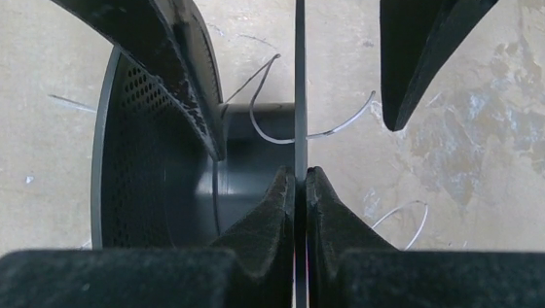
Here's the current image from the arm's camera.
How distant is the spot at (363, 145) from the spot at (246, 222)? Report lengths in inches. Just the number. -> 10.3
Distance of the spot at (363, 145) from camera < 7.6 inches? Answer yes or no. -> no
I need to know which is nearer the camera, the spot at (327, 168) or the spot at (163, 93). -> spot at (163, 93)
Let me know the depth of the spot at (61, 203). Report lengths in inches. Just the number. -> 12.9
